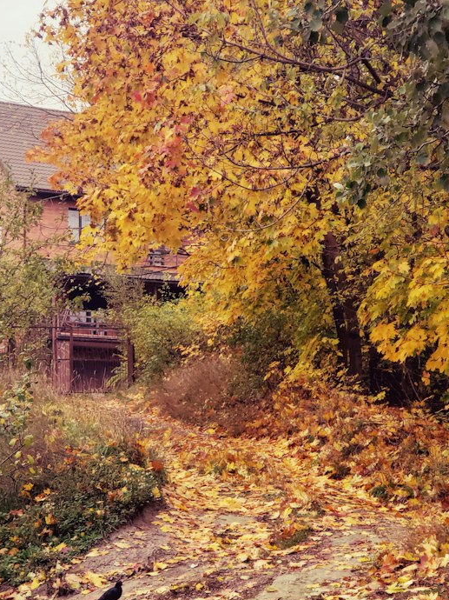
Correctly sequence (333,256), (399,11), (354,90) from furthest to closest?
1. (333,256)
2. (354,90)
3. (399,11)

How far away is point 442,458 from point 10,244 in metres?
12.9

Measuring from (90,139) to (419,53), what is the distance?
10.4 meters

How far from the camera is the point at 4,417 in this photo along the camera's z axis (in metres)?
9.08

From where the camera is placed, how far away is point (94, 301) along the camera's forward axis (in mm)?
33785

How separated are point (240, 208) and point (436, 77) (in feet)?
21.5

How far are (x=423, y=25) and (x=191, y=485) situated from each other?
9.54 metres

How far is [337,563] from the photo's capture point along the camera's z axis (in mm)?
8284

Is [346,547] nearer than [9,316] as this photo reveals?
Yes

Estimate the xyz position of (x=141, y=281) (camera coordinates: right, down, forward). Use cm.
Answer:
(-245, -55, 2778)

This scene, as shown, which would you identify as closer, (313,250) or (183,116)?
(183,116)

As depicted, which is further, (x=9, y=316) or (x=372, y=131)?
(x=9, y=316)

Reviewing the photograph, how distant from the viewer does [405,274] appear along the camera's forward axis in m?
10.8

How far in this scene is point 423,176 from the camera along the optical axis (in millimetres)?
7483

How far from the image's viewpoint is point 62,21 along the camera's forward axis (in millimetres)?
14004

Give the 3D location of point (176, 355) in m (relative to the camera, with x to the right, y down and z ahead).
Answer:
(-1.19, 1.37, 23.43)

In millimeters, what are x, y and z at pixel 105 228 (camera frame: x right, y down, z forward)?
(-1946, -1170, 15454)

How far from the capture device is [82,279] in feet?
105

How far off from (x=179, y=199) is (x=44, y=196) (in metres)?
20.9

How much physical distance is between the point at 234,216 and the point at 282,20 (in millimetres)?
7104

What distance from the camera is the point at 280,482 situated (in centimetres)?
1287

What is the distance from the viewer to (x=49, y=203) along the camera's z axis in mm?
33416

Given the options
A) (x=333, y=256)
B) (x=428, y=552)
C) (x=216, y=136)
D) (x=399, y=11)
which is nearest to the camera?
(x=399, y=11)
